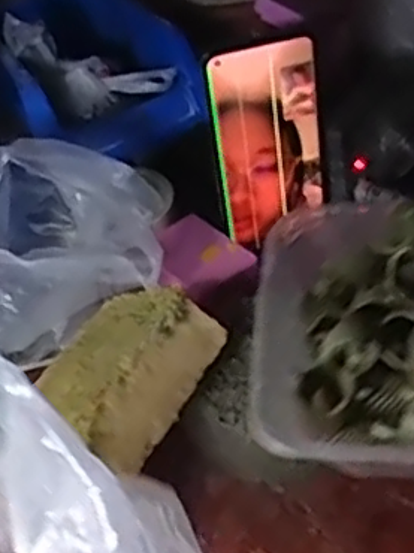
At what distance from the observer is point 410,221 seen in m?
0.34

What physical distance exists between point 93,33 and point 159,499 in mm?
419

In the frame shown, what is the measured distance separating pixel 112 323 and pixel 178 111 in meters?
0.19

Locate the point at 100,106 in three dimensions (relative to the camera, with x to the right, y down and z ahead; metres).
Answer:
(-0.075, -0.121, 0.594)

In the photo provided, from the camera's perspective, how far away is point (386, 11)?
1.964 feet

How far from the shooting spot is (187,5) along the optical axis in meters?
0.69

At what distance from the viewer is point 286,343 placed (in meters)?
0.34

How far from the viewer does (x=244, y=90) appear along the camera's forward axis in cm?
52.8

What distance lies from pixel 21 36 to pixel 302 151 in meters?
0.21

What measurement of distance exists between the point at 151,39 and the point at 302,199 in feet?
0.54

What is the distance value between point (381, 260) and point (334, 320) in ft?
0.10

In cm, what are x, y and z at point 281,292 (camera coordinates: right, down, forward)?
(3.1, 0.6, 35.2)

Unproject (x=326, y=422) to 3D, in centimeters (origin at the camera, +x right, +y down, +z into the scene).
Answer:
(4.7, 5.6, 33.2)

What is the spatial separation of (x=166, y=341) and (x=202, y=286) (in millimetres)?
105

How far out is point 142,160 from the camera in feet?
2.04

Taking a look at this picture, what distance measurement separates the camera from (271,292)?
348 mm

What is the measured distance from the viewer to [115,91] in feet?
1.97

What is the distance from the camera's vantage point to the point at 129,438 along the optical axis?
1.398 ft
